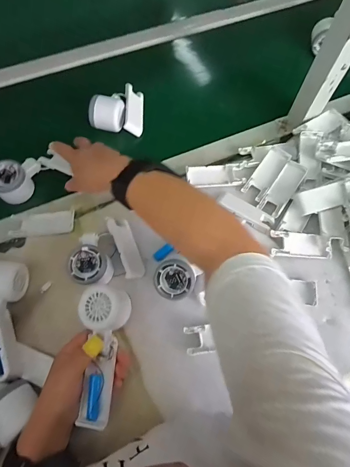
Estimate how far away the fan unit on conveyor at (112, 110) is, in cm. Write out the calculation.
Endpoints: (88, 111), (143, 111)
Real size: about 10.9 cm
Apparent size = 143 - 88 = 55 px
Focal length: about 300 px
Distance from the camera = focal length * real size / apparent size = 300 * 10.9 / 55 = 59.5 cm
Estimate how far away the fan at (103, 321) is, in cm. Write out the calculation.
Endpoints: (109, 285), (78, 427)
Real size: about 18.4 cm
Apparent size = sqrt((109 - 78)^2 + (427 - 285)^2) = 145 px
Distance from the camera = focal length * real size / apparent size = 300 * 18.4 / 145 = 38.1 cm
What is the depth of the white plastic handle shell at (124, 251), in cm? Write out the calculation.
Endpoints: (113, 218), (135, 278)
Real size: about 10.2 cm
Apparent size = sqrt((135 - 113)^2 + (278 - 218)^2) = 64 px
Distance from the camera = focal length * real size / apparent size = 300 * 10.2 / 64 = 47.8 cm
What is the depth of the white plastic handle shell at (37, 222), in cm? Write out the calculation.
Endpoints: (8, 232), (73, 224)
Real size: about 11.0 cm
Apparent size = sqrt((73 - 8)^2 + (232 - 224)^2) = 65 px
Distance from the camera = focal length * real size / apparent size = 300 * 11.0 / 65 = 50.8 cm
